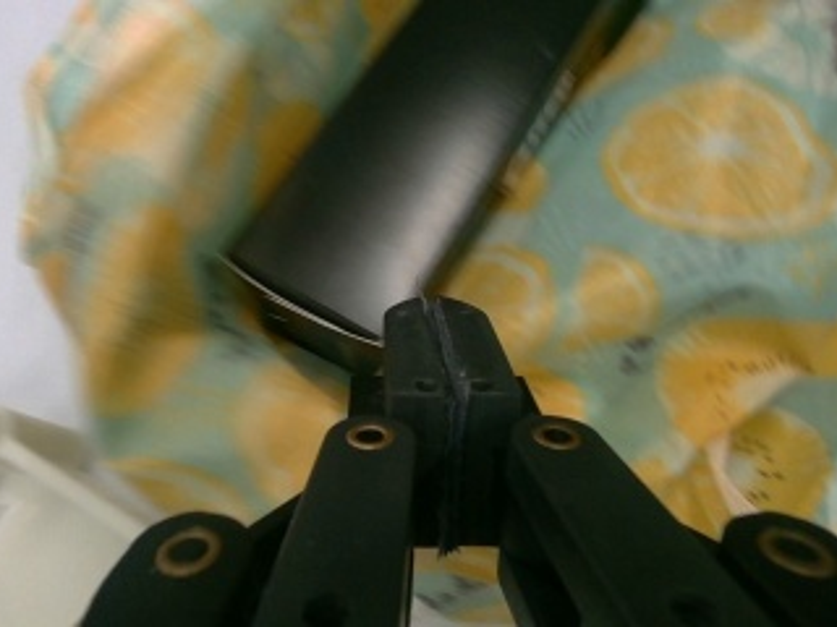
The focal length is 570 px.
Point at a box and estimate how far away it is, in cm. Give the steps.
Location: (406, 171)
Opposite edges: (353, 87), (495, 194)
Apparent size = sqrt((495 - 353)^2 + (194 - 87)^2) = 178 px
True size: about 4.9 cm
Depth = focal length * true size / apparent size = 570 * 4.9 / 178 = 15.7 cm
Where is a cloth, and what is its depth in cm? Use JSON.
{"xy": [720, 171], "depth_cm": 13.5}
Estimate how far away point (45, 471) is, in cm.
14.2
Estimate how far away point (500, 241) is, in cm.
14.7
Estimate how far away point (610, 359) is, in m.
0.130
